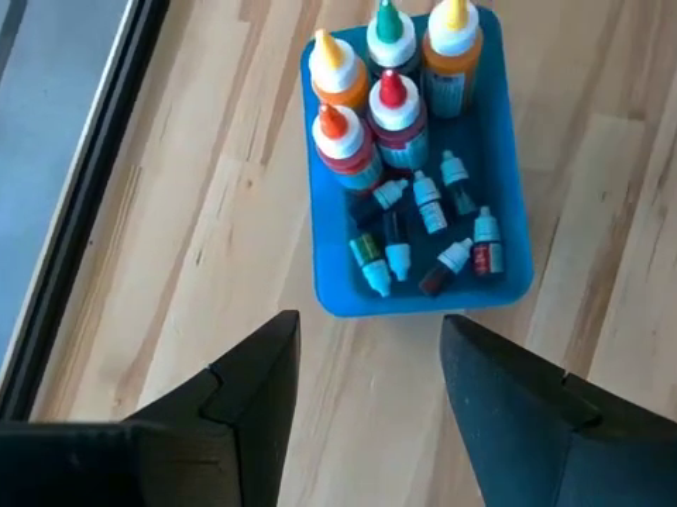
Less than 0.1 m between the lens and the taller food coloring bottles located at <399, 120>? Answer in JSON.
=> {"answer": false}
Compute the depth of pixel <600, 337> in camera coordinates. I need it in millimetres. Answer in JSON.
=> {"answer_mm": 302}
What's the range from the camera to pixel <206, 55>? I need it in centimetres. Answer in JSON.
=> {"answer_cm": 39.0}
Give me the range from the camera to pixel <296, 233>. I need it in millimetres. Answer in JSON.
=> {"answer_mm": 356}
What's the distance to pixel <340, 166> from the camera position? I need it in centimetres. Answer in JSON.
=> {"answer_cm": 27.4}
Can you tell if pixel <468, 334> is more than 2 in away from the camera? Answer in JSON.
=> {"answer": true}
